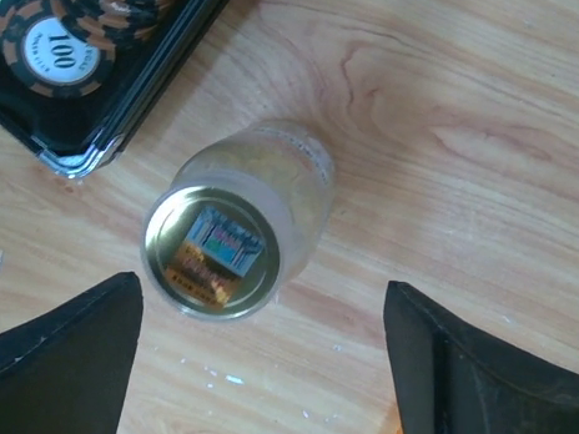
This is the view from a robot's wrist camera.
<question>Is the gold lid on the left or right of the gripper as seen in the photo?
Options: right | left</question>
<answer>left</answer>
